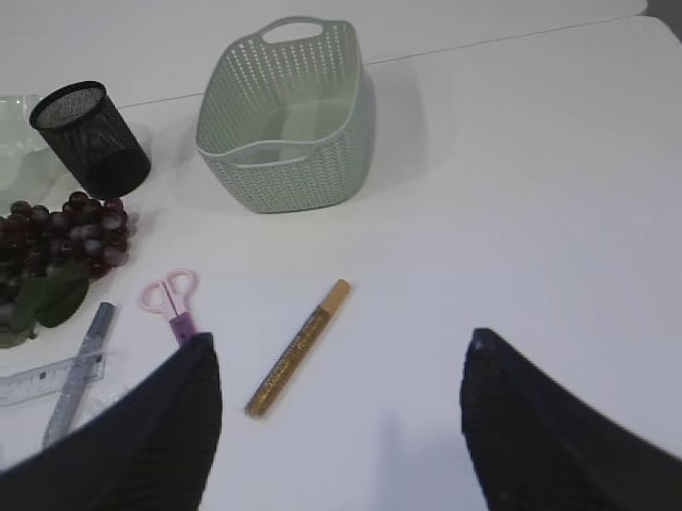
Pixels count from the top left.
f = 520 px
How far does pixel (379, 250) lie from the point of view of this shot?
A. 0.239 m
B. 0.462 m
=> B.
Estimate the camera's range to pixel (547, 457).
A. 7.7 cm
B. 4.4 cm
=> A.
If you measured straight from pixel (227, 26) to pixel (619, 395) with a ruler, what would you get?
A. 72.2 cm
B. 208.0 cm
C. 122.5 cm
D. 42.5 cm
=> A.
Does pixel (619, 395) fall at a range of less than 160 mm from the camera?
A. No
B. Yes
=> A.
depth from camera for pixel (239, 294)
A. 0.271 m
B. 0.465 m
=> B.
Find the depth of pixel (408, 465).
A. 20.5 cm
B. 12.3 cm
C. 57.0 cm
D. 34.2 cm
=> D.
